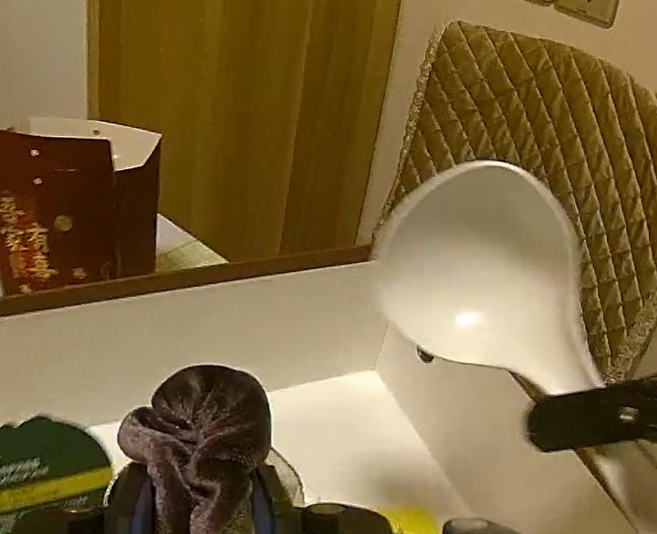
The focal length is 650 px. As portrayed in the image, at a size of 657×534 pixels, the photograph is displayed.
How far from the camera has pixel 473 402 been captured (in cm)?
39.3

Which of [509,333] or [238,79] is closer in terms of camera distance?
[509,333]

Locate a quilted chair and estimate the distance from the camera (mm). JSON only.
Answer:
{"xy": [569, 114], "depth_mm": 756}

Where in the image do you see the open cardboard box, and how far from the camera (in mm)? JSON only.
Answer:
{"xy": [131, 324], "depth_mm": 366}

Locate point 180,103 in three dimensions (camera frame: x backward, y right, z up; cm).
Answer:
(-67.0, -15.3, 17.7)

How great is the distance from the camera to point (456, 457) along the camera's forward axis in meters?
0.415

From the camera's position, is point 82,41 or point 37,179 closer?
point 37,179

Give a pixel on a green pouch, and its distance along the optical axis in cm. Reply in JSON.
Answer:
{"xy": [17, 473], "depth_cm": 27.0}

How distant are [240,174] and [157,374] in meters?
0.445

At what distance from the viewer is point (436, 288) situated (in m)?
0.234

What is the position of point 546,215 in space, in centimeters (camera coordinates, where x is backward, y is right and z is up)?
(-21.4, 7.5, 1.8)

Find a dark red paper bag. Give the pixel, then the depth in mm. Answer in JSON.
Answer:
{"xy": [60, 219], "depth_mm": 408}

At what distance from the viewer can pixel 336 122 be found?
3.002ft

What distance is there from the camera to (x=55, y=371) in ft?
1.179

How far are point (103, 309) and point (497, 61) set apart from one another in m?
0.636

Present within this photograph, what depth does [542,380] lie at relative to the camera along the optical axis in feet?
0.705

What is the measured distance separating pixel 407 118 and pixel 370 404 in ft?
1.753

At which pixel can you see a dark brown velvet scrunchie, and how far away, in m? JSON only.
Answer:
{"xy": [205, 434], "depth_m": 0.132}

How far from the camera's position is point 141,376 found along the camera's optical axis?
1.286 ft

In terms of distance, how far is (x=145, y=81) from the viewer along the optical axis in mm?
618

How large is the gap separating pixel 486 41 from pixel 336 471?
61.1 cm

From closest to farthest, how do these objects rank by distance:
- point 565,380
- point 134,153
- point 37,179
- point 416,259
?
1. point 565,380
2. point 416,259
3. point 37,179
4. point 134,153

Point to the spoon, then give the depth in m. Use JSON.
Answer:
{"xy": [482, 272], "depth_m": 0.230}
